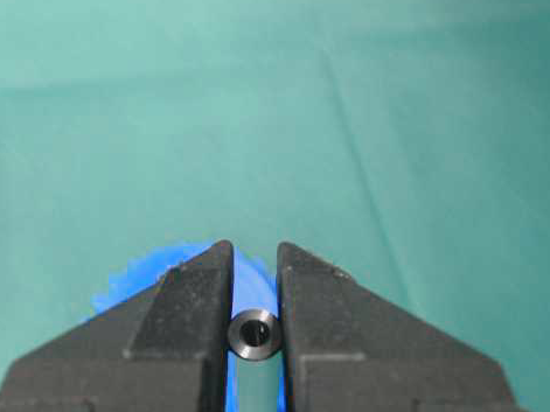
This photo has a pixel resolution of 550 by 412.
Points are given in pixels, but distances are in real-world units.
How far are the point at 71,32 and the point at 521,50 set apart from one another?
223 millimetres

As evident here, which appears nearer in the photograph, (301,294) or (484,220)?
(301,294)

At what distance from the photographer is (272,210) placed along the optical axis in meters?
0.321

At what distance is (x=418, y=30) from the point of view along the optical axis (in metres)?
0.387

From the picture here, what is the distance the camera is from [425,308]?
11.61 inches

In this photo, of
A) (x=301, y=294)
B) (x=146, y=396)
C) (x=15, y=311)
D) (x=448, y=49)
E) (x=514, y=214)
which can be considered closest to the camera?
(x=146, y=396)

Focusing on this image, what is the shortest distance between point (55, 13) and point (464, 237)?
234mm

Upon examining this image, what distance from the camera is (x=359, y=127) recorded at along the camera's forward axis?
0.349 m

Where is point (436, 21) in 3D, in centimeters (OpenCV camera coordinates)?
(8.1, -9.3, 39.1)

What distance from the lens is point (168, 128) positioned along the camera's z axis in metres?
0.347

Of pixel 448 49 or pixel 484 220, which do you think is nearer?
pixel 484 220

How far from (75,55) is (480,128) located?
19.7cm

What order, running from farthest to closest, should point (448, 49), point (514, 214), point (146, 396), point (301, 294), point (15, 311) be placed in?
point (448, 49) > point (514, 214) > point (15, 311) > point (301, 294) > point (146, 396)

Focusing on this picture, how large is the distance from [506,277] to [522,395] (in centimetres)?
4.9

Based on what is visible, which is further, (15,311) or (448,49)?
(448,49)

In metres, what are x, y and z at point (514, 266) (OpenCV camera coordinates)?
(0.096, 0.024, 0.307)

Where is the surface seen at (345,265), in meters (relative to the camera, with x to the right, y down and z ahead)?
(0.028, 0.024, 0.306)

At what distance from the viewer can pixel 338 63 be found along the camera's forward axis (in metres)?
0.372

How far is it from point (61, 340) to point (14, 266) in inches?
8.62

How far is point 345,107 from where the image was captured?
0.356 m

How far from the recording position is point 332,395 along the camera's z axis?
90mm

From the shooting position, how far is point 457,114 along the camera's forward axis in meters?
0.354

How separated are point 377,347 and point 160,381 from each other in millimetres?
29
